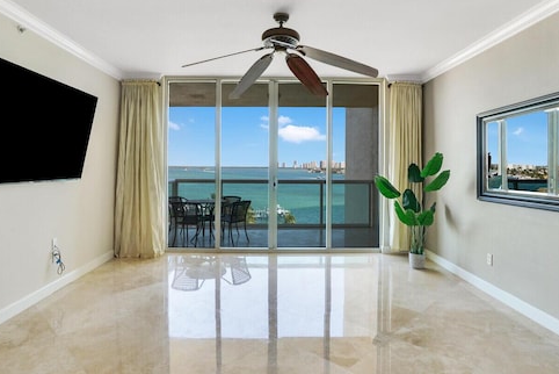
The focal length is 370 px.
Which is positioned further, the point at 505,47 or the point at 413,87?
the point at 413,87

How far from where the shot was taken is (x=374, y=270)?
180 inches

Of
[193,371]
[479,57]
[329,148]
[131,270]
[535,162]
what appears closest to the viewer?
[193,371]

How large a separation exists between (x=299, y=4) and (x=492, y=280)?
10.4ft

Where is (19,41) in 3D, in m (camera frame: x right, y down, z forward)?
(-2.21, -1.24, 3.07)

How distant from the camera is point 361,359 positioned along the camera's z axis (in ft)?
8.18

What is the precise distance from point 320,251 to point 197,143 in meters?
2.39

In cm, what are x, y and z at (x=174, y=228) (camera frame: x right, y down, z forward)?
(-155, 60, 550)

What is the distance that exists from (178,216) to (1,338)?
2.85 m

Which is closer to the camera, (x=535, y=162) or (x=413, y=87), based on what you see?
(x=535, y=162)

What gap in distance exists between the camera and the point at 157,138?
5.05m

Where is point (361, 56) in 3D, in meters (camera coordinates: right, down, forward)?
(0.94, -1.50, 4.17)

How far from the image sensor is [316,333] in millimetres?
2848

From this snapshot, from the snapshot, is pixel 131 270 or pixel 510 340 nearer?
pixel 510 340

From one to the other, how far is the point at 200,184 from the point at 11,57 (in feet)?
9.48

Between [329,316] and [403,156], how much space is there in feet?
9.15

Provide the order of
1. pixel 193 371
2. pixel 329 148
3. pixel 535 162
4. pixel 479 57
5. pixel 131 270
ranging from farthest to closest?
pixel 329 148
pixel 131 270
pixel 479 57
pixel 535 162
pixel 193 371

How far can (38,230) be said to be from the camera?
3476 millimetres

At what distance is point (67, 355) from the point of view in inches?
99.4

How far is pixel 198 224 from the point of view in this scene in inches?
216

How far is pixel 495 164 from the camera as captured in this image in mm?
3632

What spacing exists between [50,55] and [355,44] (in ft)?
9.90

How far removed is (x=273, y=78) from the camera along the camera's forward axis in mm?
5229
